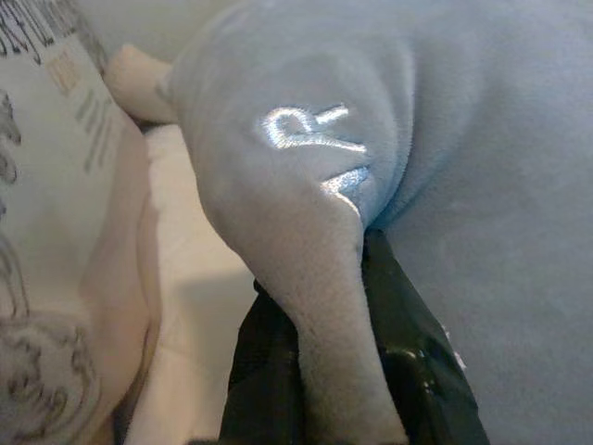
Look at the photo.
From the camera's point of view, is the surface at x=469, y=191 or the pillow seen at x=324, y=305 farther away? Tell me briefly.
The surface at x=469, y=191 is further.
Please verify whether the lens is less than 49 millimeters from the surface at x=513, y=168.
No.
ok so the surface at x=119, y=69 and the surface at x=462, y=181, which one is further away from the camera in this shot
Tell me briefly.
I think the surface at x=119, y=69.
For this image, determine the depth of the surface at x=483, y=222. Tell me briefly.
About 99 millimeters from the camera.
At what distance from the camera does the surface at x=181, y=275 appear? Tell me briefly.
414 millimeters from the camera.
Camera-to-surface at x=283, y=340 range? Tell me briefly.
Roughly 61 millimeters.
